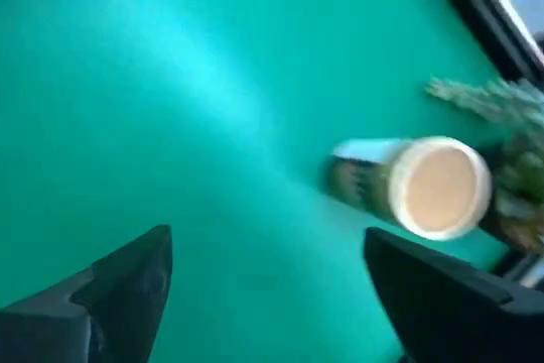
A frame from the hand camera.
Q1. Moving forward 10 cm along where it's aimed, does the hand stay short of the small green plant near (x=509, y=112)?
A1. yes

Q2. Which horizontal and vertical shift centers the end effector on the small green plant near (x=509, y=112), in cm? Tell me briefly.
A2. It needs 22.1 cm to the right and 1.6 cm up.

